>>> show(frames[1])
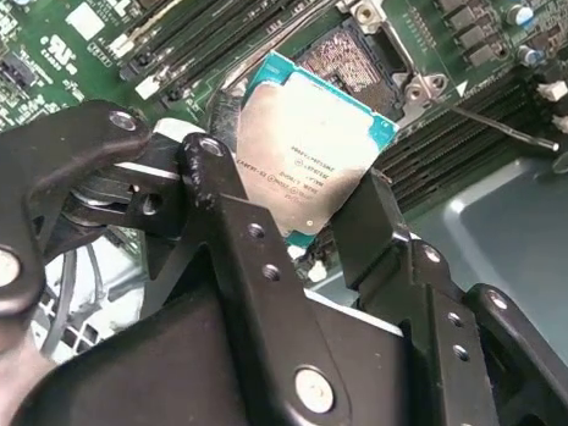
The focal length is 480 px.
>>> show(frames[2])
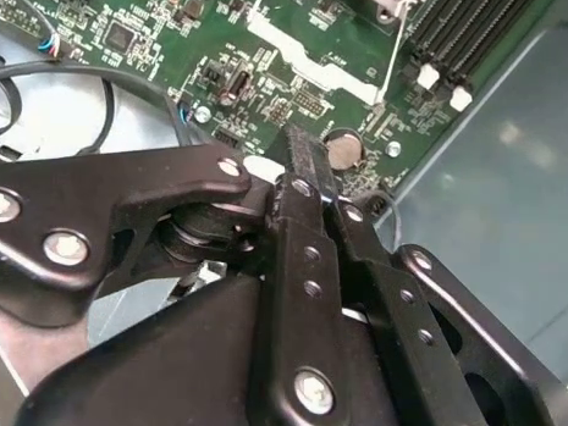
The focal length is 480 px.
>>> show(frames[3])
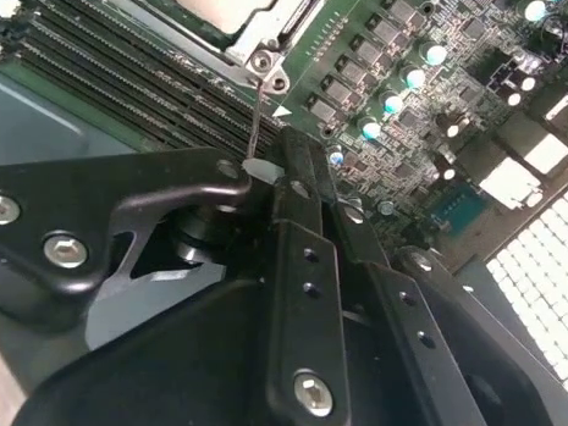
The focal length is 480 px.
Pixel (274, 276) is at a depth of 85 mm.
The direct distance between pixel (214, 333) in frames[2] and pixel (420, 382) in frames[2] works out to 32 mm.
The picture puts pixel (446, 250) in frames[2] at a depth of 220 mm.
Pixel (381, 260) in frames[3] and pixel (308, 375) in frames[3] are 49 mm apart.
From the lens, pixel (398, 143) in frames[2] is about 260 mm away.
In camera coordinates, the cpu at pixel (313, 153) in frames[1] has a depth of 143 mm.
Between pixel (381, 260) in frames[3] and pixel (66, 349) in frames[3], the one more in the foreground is pixel (66, 349) in frames[3].
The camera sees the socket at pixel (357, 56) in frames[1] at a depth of 225 mm.
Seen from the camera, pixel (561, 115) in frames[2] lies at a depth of 195 mm.
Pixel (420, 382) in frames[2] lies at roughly 76 mm from the camera.
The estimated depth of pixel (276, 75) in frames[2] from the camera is 237 mm.
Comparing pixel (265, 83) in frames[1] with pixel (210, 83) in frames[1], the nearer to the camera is pixel (265, 83) in frames[1].
